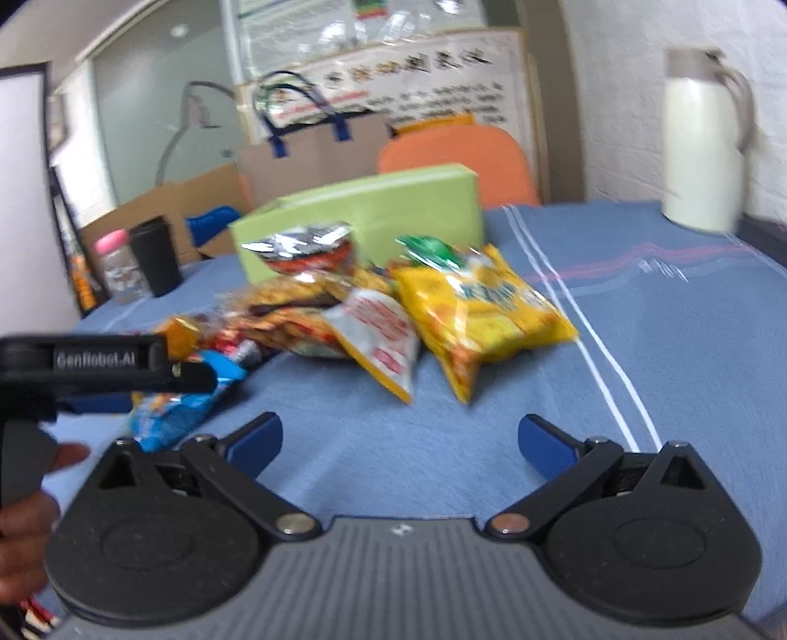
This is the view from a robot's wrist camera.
Q: Teleop here, how wide is the white-and-red packet so I can set the jaws?
A: Approx. 0.064 m
Q: What depth would a depth sensor at the camera report for the yellow chip bag?
A: Approx. 0.211 m
Q: the depth at the white-and-red packet?
A: Approx. 0.223 m
